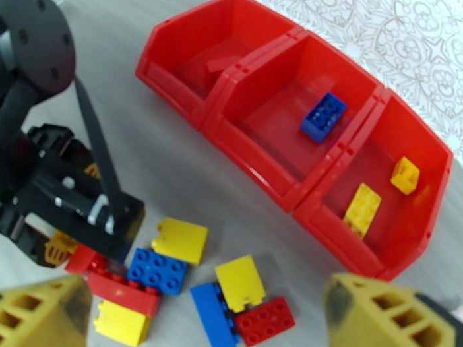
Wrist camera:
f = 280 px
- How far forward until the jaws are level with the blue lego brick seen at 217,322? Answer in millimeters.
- 52 mm
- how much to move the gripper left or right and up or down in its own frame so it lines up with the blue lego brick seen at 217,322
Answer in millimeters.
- right by 3 mm, then down by 120 mm
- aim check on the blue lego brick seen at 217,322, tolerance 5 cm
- nope
